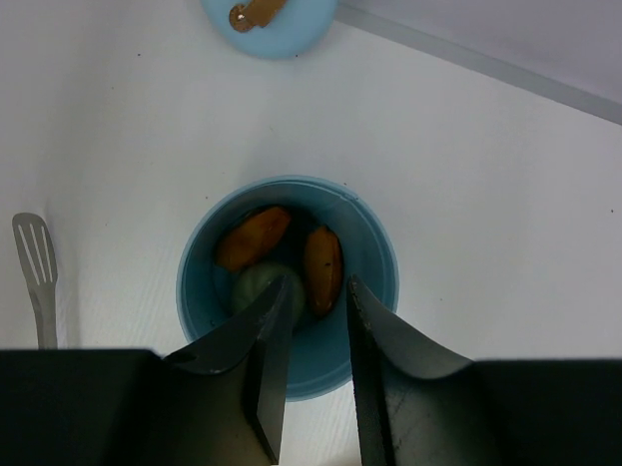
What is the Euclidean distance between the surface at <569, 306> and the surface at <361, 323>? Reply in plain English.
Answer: roughly 14.3 inches
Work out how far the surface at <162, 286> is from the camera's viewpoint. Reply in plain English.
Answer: Close to 12.6 inches.
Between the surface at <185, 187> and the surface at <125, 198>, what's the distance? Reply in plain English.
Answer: Best guess: 1.9 inches.
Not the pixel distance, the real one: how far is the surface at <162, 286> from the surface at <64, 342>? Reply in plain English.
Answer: Close to 3.4 inches.
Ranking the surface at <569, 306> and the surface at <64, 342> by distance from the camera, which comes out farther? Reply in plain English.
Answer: My answer is the surface at <569, 306>.
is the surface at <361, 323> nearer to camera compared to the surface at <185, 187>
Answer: yes
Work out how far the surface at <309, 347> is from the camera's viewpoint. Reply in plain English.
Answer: The camera is 9.7 inches from the surface at <309, 347>.
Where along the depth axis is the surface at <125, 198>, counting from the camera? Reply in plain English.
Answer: 12.5 inches from the camera.
